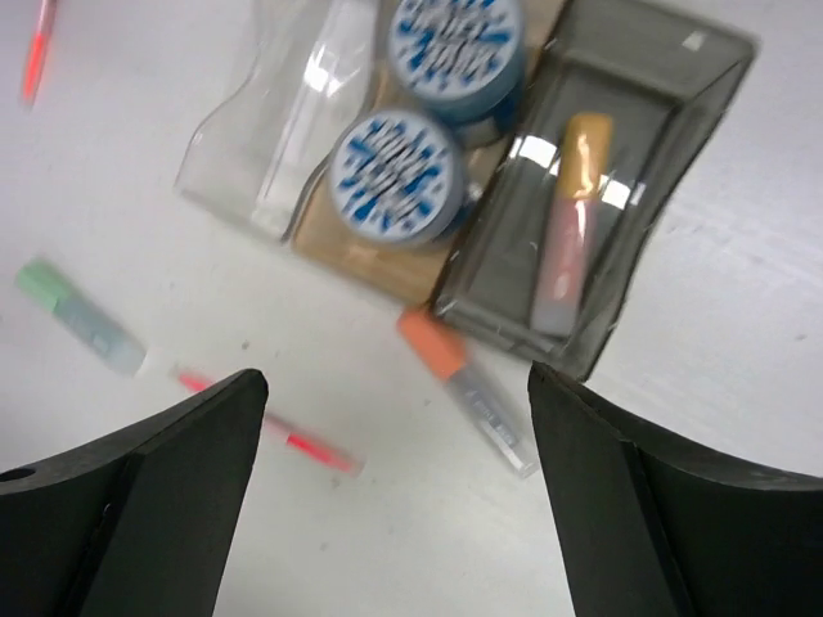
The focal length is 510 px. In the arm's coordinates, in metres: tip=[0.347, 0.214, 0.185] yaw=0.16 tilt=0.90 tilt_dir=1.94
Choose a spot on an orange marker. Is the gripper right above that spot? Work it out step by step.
Orange marker: at (439, 346)
Spot straight below the gripper: (474, 343)
Gap right in the image ≈ -0.018 m
Gap up in the image ≈ -0.001 m
Image right, in the arm's axes = (cos(yaw), sin(yaw)) = (cos(0.16), sin(0.16)) = (0.987, 0.159)
Image up, in the arm's axes = (-sin(yaw), cos(yaw)) = (-0.159, 0.987)
Move = gap right × image right + gap up × image up = -0.018 × (0.987, 0.159) + (-0.001) × (-0.159, 0.987) = (-0.018, -0.004) m
Goal = tip + move = (0.347, 0.214) + (-0.018, -0.004) = (0.329, 0.210) m
Length of the move = √((-0.018)² + (-0.004)²) = 0.018 m
Lined up (within 0.02 m)? 0.018 < 0.02, so yes
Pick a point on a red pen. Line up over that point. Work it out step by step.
Red pen: at (41, 37)
Spot straight below the gripper: (474, 343)
Gap right in the image ≈ -0.314 m
Gap up in the image ≈ 0.223 m
Image right, in the arm's axes = (cos(yaw), sin(yaw)) = (cos(0.16), sin(0.16)) = (0.987, 0.159)
Image up, in the arm's axes = (-sin(yaw), cos(yaw)) = (-0.159, 0.987)
Move = gap right × image right + gap up × image up = -0.314 × (0.987, 0.159) + 0.223 × (-0.159, 0.987) = (-0.345, 0.170) m
Goal = tip + move = (0.347, 0.214) + (-0.345, 0.170) = (0.002, 0.384) m
Length of the move = √((-0.345)² + 0.170²) = 0.385 m
Already lined up (within 0.02 m)? 0.385 ≥ 0.02, so no
